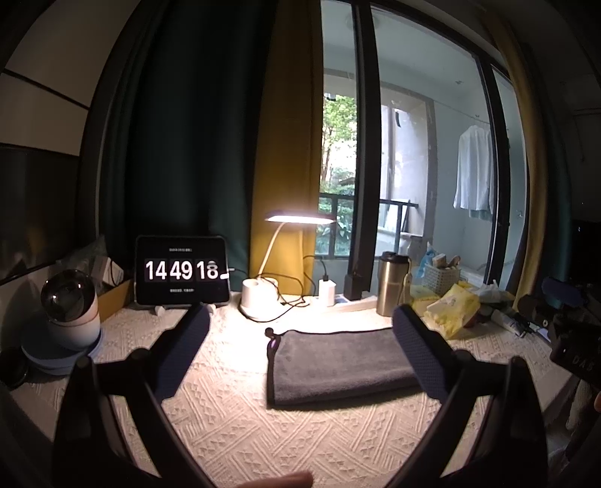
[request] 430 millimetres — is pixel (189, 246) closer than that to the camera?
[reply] nope
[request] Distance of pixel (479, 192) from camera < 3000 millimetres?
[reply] yep
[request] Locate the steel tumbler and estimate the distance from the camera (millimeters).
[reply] (391, 285), 543 millimetres
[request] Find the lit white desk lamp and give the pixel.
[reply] (259, 293)
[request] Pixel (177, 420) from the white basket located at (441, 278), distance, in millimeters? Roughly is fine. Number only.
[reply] 712
